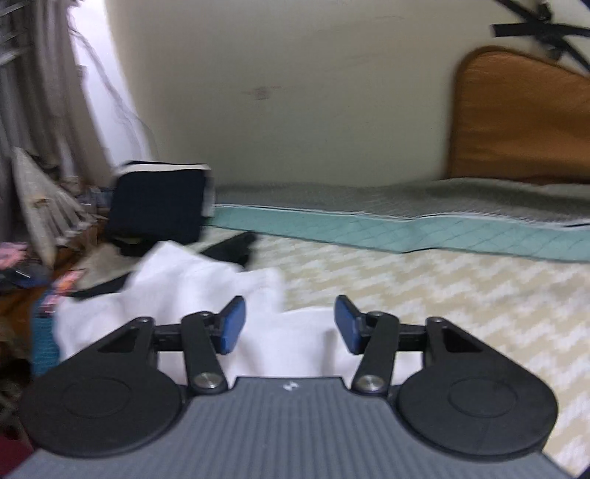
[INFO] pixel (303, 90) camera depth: 471 mm
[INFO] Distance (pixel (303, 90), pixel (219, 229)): 326 mm
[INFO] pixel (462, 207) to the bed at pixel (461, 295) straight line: 171 mm
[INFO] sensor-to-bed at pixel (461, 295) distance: 226 mm
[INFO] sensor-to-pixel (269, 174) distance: 657 mm
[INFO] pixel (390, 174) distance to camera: 463 mm
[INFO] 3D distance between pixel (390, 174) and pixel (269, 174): 306 mm
